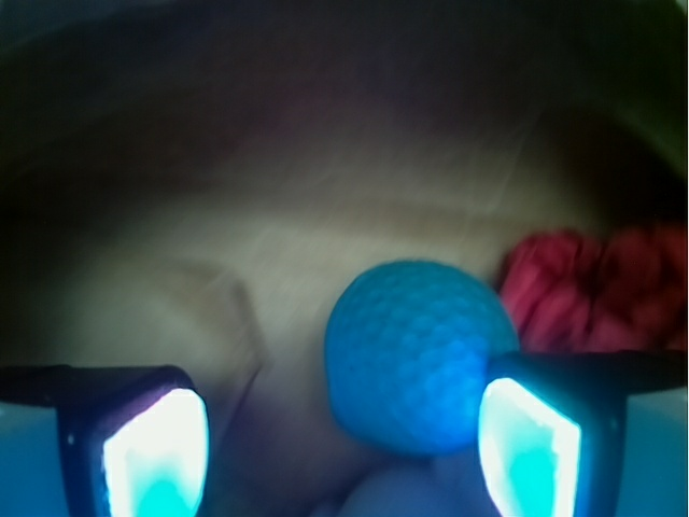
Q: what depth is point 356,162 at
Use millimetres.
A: 112 millimetres
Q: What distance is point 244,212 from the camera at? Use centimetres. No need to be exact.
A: 11 centimetres
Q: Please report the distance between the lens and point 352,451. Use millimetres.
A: 94 millimetres
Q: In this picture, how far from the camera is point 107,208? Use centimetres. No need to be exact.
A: 11 centimetres
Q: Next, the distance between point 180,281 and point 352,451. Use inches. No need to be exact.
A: 3 inches
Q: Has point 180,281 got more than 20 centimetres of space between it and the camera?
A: nope
